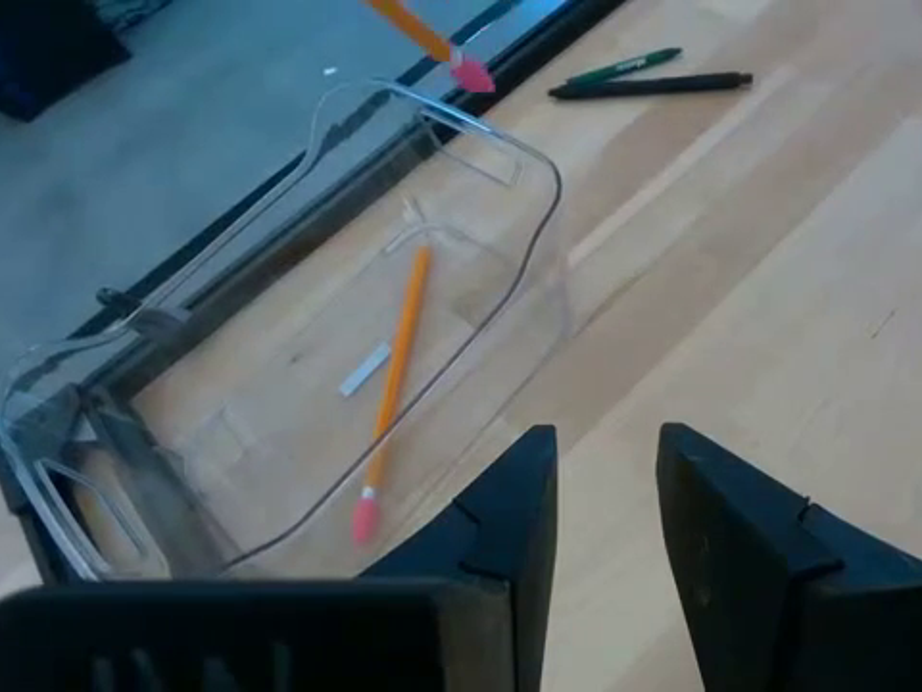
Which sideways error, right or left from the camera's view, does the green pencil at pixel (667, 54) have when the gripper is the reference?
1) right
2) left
1)
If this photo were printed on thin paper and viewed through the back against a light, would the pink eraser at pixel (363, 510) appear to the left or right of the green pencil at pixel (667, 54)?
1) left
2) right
2)
